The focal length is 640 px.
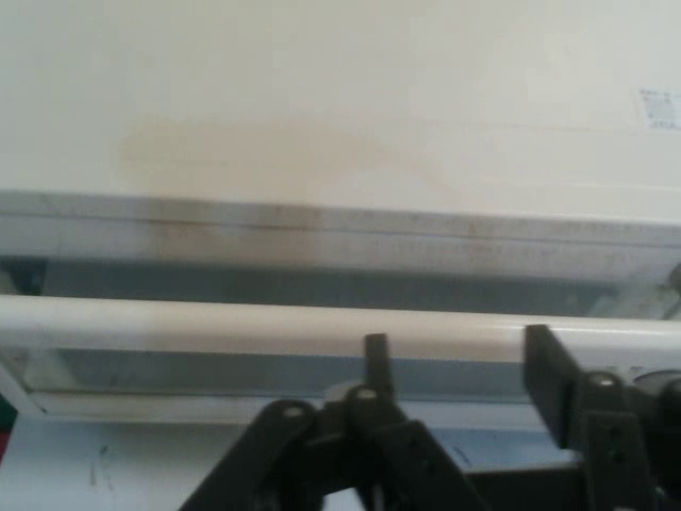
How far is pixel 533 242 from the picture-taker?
302mm

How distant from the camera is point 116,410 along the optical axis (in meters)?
0.490

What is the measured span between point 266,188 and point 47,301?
0.330 ft

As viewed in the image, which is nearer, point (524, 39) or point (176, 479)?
point (524, 39)

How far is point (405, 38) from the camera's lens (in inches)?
13.42

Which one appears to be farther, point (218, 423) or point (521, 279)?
point (218, 423)

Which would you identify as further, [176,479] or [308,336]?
[176,479]

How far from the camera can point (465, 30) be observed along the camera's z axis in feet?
1.144

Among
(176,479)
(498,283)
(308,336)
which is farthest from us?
(176,479)

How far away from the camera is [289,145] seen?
0.296 metres

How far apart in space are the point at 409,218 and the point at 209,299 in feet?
0.393

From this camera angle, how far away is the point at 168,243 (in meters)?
0.298

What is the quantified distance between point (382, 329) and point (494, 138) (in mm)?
110

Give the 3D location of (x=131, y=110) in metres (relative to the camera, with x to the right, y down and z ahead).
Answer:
(-0.096, -0.067, 0.298)

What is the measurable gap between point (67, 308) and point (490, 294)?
20.4cm

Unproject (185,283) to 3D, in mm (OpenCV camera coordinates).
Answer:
(-80, 15, 330)

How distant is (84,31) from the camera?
0.322 metres

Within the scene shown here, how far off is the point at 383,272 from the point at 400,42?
0.122 meters

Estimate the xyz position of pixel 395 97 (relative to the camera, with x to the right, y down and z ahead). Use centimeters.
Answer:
(2.7, -7.8, 31.8)

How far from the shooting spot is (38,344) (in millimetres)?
268

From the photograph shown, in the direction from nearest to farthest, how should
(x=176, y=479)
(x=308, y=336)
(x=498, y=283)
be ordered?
(x=308, y=336) < (x=498, y=283) < (x=176, y=479)

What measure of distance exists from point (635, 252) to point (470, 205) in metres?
0.088

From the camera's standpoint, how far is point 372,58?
33.1cm
